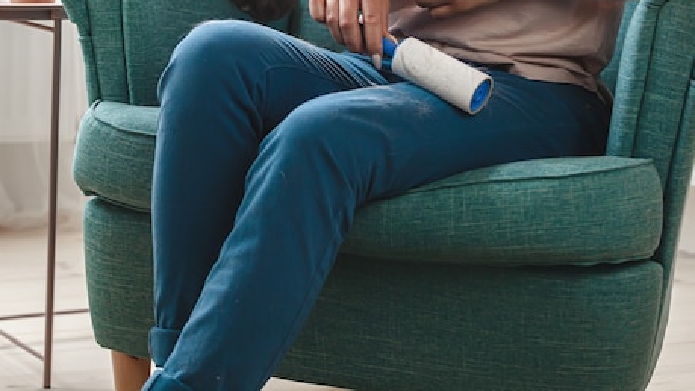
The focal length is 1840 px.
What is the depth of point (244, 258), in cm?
169.6
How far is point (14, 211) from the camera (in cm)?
295.1
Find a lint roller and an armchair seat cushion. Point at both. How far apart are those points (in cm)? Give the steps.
Lint roller: at (438, 73), depth ≈ 184.1 cm
Armchair seat cushion: at (436, 211), depth ≈ 181.8 cm
Gap across the image ≈ 13.6 cm
Depth gap = 184.1 − 181.8 = 2.3 cm
Straight-line distance = √(gap across the image² + depth gap²) = √(13.6² + 2.3²) = 13.8 cm
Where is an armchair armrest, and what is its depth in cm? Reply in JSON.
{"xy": [127, 14], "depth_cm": 207.1}
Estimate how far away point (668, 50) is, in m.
1.856
